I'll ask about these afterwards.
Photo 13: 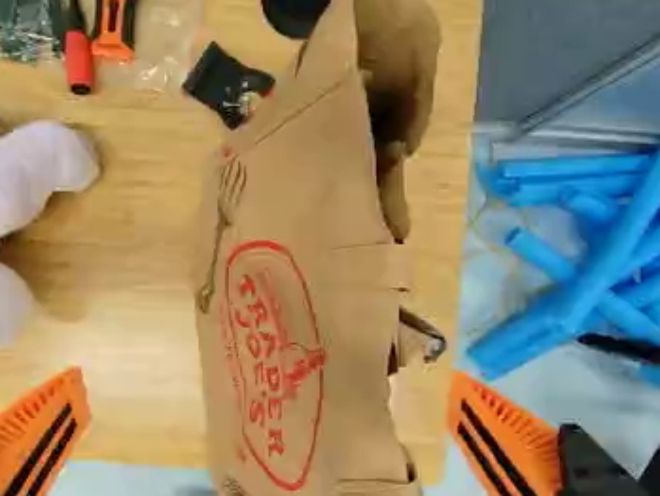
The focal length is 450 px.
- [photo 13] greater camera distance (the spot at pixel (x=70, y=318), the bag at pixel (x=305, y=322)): the spot at pixel (x=70, y=318)
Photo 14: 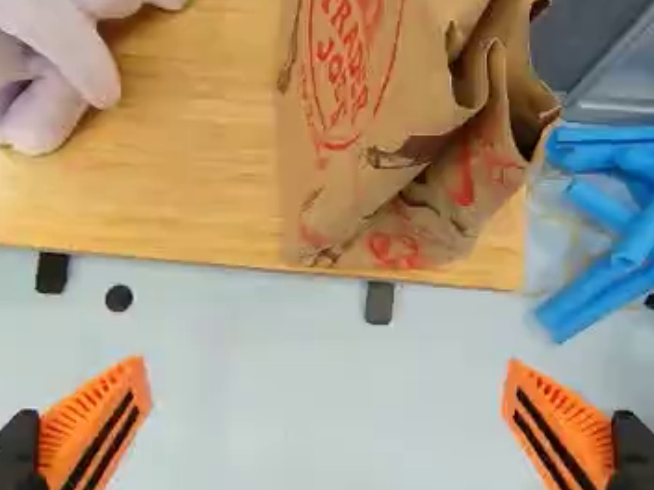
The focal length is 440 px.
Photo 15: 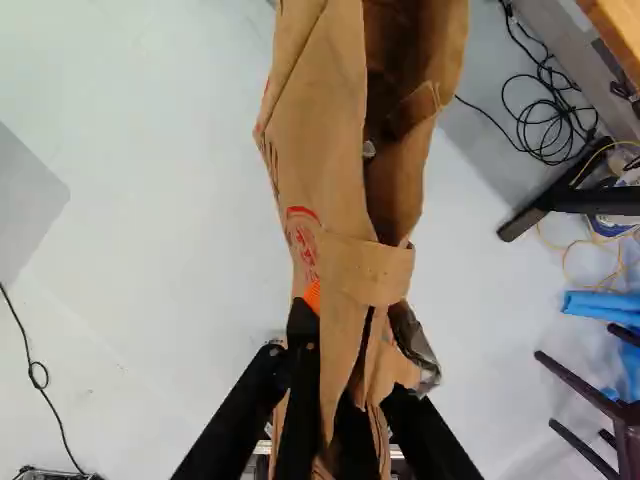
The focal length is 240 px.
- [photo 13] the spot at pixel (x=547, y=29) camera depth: 77.9 cm
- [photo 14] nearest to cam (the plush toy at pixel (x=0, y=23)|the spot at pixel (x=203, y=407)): the plush toy at pixel (x=0, y=23)
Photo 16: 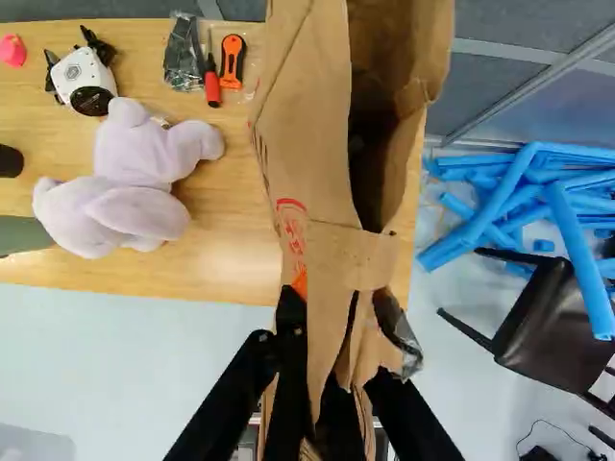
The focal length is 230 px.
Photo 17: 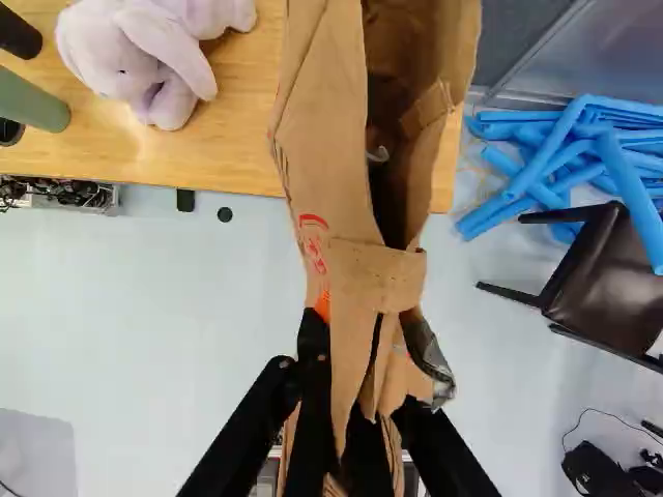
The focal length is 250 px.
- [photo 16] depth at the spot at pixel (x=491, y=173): 108.0 cm
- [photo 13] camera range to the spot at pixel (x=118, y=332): 48.1 cm
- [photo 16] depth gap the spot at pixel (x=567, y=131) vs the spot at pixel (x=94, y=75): 50.9 cm
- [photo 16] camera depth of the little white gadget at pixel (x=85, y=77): 41.0 cm
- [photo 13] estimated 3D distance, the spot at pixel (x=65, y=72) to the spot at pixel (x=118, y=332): 29.9 cm
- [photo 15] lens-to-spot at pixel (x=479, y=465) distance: 121.5 cm
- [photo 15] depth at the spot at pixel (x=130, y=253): 105.9 cm
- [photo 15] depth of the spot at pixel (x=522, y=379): 113.3 cm
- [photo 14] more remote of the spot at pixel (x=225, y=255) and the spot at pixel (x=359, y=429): the spot at pixel (x=359, y=429)
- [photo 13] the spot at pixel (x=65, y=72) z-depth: 48.9 cm
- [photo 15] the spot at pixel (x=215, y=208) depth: 102.2 cm
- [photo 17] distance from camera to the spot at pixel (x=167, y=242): 118.2 cm
